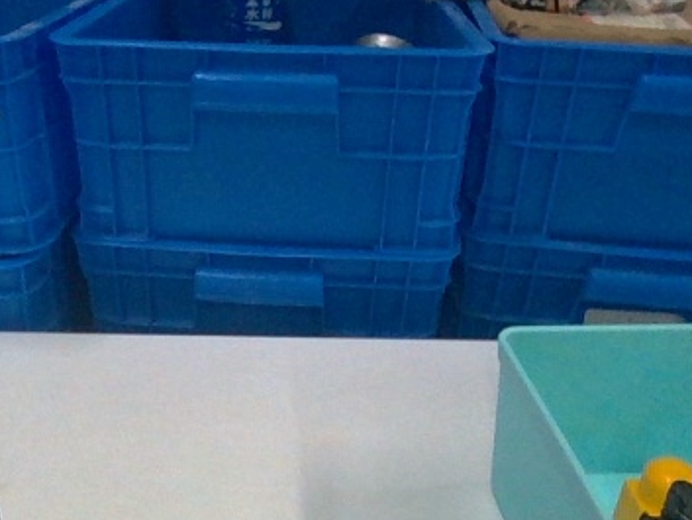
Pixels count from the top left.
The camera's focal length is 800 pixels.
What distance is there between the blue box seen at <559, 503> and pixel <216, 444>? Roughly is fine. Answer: ~22 centimetres.
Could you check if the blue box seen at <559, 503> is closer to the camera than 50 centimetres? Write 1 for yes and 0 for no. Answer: 1
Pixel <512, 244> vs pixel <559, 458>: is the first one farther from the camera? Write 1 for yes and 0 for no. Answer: 1
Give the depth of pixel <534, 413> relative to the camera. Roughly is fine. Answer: ~39 centimetres.
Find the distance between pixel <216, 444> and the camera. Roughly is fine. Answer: ~49 centimetres.
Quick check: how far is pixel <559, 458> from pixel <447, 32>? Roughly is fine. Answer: ~45 centimetres.
